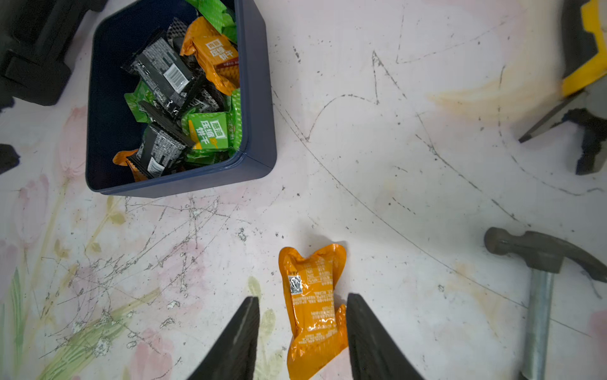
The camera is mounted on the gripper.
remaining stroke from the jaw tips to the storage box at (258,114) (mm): 133
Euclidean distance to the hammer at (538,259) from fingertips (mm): 163
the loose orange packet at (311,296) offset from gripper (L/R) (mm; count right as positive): 8
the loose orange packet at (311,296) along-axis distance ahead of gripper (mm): 50
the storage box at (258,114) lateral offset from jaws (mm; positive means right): -39
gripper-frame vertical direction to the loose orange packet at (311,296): down
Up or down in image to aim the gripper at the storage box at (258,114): up
